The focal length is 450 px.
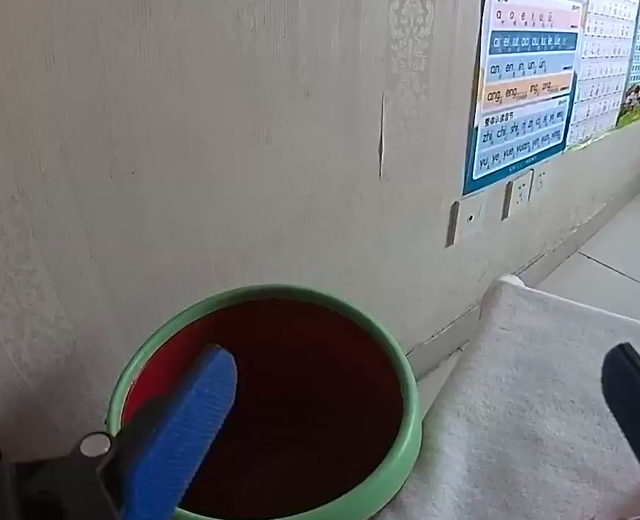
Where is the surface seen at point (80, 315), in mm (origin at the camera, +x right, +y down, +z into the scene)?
(-256, 61, 425)

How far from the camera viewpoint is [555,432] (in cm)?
29.3

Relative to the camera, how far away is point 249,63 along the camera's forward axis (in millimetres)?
415

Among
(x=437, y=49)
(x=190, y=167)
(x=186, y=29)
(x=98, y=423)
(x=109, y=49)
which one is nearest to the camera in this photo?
(x=109, y=49)

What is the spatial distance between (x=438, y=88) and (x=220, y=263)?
379 mm

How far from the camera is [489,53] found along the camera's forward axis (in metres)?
0.61

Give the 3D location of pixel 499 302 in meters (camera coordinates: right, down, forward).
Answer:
(0.179, 0.045, 0.428)

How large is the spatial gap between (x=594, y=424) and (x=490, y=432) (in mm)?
88

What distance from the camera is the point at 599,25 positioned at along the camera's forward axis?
0.78 metres

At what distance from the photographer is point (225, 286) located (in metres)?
0.53

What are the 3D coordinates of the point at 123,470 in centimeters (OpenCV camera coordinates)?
(-4.0, 4.0, 7.4)

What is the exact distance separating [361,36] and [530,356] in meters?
0.39

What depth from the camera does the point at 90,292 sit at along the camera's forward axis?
423 mm

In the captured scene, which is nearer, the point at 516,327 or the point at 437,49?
the point at 516,327

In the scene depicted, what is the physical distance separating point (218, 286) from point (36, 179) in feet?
0.80

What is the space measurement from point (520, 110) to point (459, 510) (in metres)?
0.71

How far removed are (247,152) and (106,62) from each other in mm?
181

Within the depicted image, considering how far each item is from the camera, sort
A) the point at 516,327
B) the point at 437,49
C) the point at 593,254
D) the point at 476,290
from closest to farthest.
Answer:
the point at 516,327, the point at 437,49, the point at 476,290, the point at 593,254

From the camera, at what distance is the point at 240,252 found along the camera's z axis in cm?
51.8

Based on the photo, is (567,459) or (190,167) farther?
(190,167)

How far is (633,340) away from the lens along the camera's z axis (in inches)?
14.03

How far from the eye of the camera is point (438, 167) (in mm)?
663

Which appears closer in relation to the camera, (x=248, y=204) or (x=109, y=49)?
(x=109, y=49)
